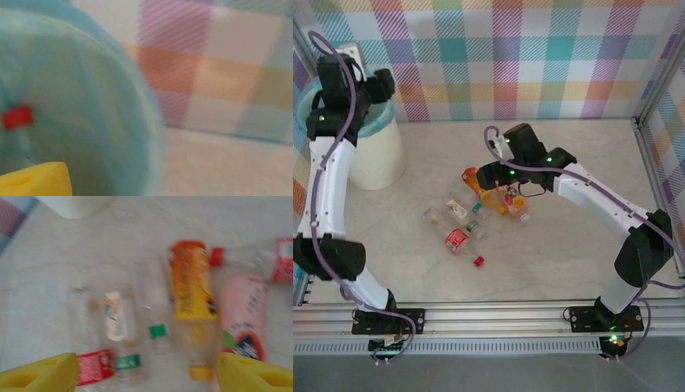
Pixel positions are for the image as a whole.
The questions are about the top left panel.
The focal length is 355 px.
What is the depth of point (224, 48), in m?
0.475
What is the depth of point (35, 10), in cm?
30.0
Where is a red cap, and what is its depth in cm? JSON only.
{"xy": [17, 116], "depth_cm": 36.4}
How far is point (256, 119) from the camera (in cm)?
58.0
